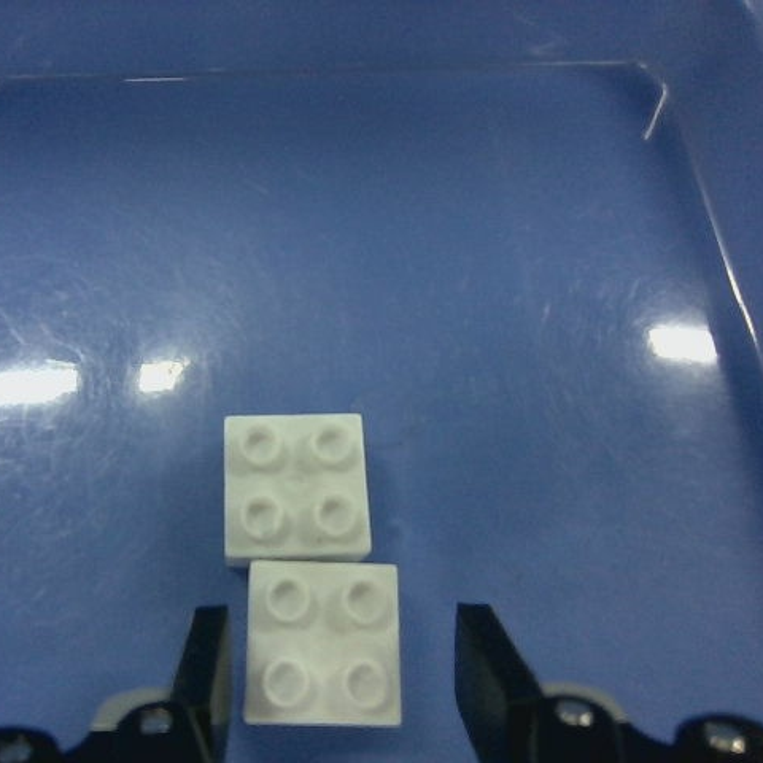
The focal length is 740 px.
**My hand camera: how far up or down to the block at (321, 644) from my aim?**
0.4 cm up

**Give me the side offset to the block at (321, 644), measured from the fingertips.**
0.5 cm to the left

**Distance of the block at (321, 644) from the lens?
A. 15.3 cm
B. 31.4 cm
C. 64.6 cm**
A

